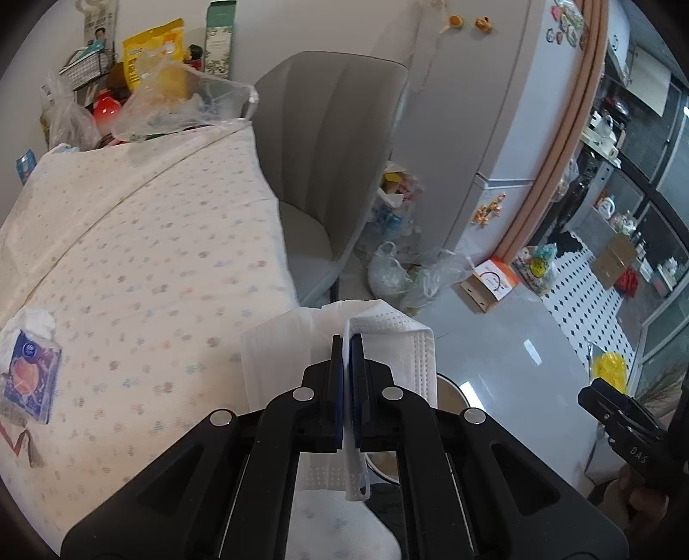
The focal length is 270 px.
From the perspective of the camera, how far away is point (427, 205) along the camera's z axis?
1.071 meters

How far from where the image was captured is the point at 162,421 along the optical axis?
0.120m

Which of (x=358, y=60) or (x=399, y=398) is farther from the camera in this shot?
(x=358, y=60)

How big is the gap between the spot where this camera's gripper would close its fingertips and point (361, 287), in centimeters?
101.9

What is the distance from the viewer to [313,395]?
0.255 feet

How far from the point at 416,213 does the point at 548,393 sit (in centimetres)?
109.5

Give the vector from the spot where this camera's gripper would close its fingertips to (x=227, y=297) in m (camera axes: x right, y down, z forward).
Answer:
(-0.089, -0.019, 0.058)

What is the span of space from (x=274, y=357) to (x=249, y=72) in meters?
0.963

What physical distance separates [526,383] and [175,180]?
137.9 cm

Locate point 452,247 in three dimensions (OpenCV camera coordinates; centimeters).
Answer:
(43.8, -11.7, 100.8)

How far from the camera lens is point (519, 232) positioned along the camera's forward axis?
43.86 inches

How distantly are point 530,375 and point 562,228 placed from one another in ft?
4.508

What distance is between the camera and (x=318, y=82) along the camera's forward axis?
0.552m

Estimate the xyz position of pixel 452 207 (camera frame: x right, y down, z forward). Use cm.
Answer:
(42.4, -26.5, 95.0)

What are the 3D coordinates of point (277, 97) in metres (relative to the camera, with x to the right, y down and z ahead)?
(-0.182, -0.486, 0.588)

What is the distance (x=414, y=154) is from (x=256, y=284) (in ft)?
3.483

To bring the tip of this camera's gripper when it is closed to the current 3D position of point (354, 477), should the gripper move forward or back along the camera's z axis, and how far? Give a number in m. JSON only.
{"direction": "back", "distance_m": 0.044}

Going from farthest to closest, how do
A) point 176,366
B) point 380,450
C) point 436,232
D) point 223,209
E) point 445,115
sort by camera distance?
point 436,232
point 445,115
point 223,209
point 176,366
point 380,450

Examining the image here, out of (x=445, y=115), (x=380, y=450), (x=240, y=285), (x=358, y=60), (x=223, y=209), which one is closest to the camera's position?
(x=380, y=450)

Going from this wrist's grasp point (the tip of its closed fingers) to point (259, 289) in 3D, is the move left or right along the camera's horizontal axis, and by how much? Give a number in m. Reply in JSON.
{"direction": "left", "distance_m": 0.066}

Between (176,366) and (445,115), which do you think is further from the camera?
(445,115)

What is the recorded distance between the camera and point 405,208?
39.61 inches

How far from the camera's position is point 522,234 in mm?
1110

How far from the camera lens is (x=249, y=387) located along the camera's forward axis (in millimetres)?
129

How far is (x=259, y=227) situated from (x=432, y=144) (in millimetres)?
932

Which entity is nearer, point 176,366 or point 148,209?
point 176,366

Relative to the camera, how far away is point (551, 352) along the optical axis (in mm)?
1031
